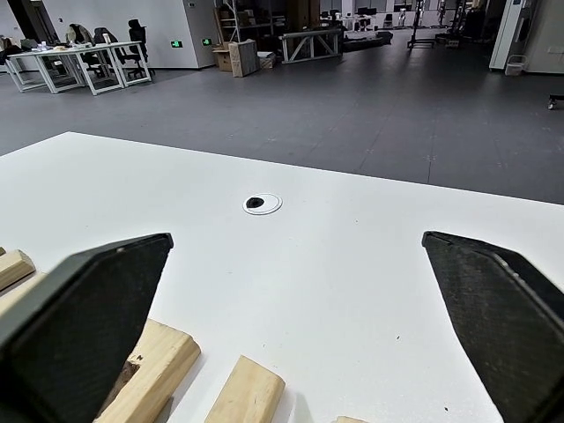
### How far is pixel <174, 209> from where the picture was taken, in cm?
Approximately 39.9cm.

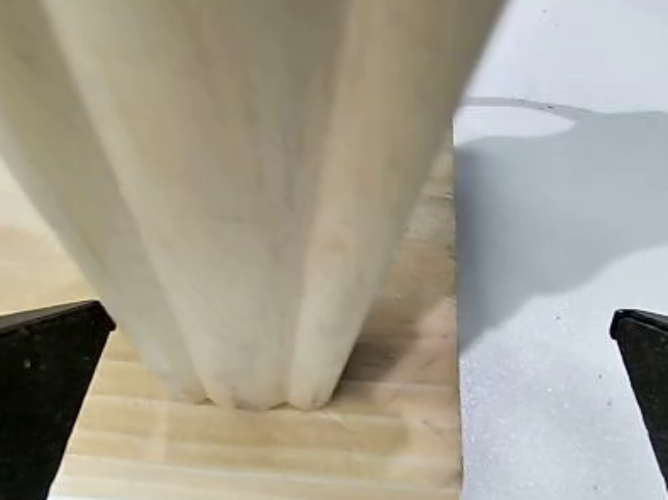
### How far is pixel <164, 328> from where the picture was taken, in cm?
Approximately 8.5cm.

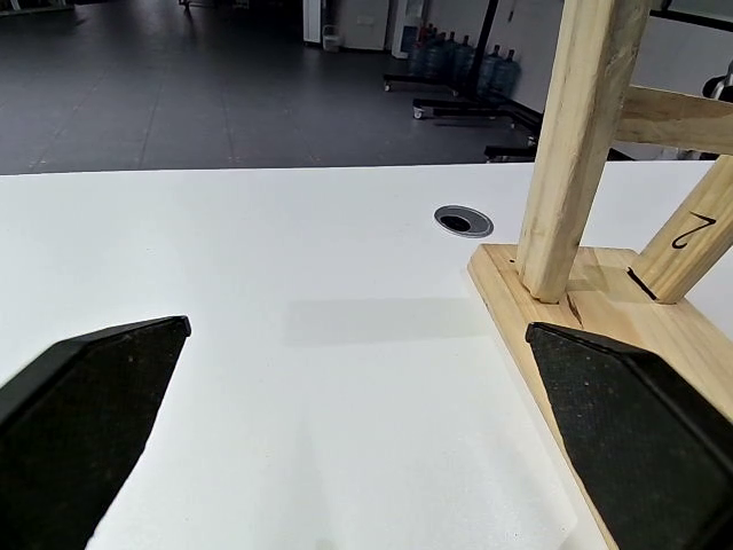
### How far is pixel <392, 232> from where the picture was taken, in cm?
Approximately 32.0cm.

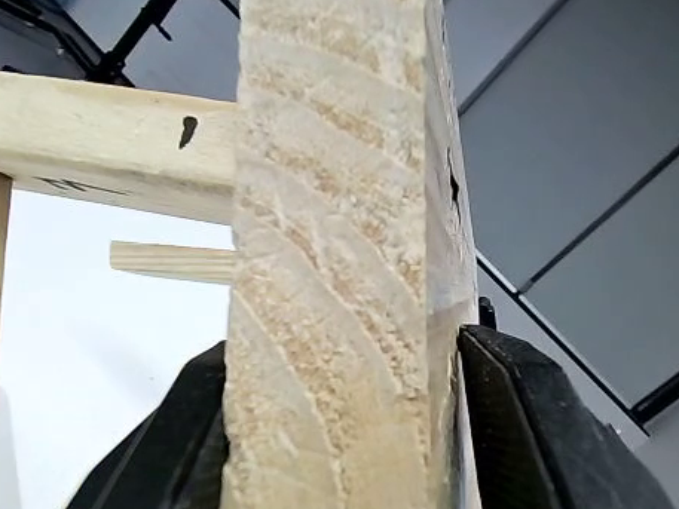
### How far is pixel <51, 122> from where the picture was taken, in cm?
Approximately 10.5cm.

